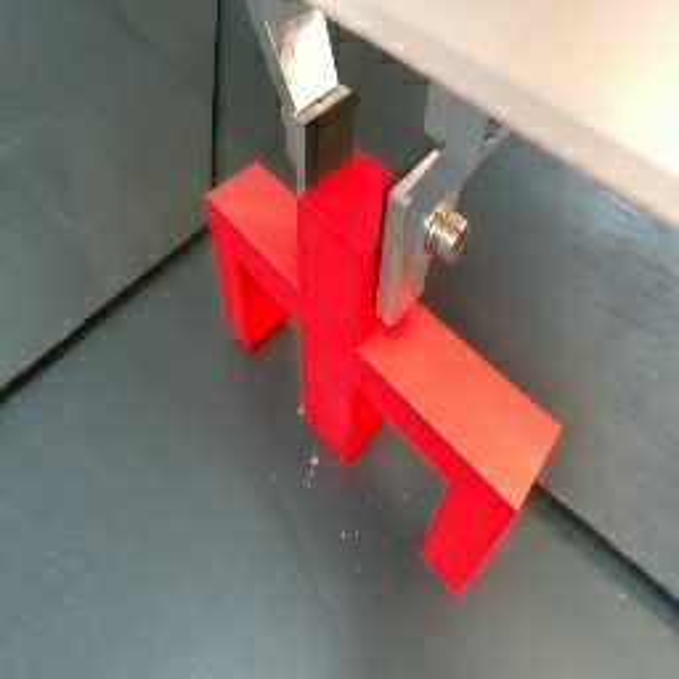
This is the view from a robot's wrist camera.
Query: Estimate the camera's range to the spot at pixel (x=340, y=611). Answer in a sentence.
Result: In this image, the depth of the spot at pixel (x=340, y=611) is roughly 17.1 cm.
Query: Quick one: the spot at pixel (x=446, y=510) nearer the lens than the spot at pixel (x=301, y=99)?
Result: no
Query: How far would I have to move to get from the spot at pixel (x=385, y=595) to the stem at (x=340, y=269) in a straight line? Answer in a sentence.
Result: Measured point to point, the spot at pixel (x=385, y=595) and the stem at (x=340, y=269) are 10.7 cm apart.
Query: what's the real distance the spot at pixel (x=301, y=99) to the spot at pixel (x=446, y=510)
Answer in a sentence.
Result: The segment joining the spot at pixel (x=301, y=99) and the spot at pixel (x=446, y=510) has a length of 11.9 cm.
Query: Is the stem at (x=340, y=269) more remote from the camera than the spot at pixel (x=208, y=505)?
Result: no
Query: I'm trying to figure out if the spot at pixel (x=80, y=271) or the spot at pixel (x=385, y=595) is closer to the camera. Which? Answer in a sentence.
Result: Measured from the camera, the closer of the spot at pixel (x=80, y=271) and the spot at pixel (x=385, y=595) is the spot at pixel (x=385, y=595).
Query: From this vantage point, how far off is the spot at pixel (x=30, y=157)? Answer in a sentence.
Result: From the viewpoint of this photo, the spot at pixel (x=30, y=157) is 22.2 cm away.
